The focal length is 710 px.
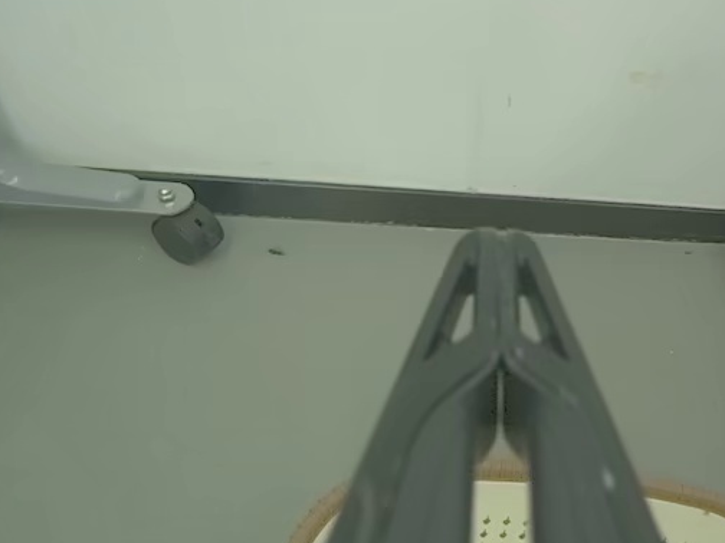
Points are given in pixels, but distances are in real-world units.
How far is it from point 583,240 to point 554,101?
188 mm

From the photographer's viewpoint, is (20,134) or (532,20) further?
(20,134)

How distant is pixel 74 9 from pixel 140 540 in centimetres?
44.5

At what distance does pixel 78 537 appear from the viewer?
55.1 cm

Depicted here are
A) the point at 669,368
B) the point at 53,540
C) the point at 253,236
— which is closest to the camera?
the point at 53,540

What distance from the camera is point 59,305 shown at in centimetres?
70.2

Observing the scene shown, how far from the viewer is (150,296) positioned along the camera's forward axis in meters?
0.71

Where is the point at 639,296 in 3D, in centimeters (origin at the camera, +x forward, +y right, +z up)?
(71.1, 29.6, -2.8)

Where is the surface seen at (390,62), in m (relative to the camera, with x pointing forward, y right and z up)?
(0.645, 0.028, 0.196)

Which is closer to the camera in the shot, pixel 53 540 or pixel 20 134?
pixel 53 540

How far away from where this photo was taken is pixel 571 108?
65.9 centimetres

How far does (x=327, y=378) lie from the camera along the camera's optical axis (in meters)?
0.65

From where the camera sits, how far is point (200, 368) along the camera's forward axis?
2.141ft

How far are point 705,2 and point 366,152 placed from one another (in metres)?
0.36

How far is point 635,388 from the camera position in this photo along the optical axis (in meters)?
0.63

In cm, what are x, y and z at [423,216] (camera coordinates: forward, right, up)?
(76.9, 7.0, 6.2)

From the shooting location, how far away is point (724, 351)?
0.66m

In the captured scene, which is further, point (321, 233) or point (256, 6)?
point (321, 233)

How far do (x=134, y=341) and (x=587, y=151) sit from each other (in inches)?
18.56

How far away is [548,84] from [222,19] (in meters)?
0.30

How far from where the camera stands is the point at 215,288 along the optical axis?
0.72 metres

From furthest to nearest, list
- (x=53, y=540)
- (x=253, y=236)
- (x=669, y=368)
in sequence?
1. (x=253, y=236)
2. (x=669, y=368)
3. (x=53, y=540)

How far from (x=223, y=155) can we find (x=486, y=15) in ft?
1.00
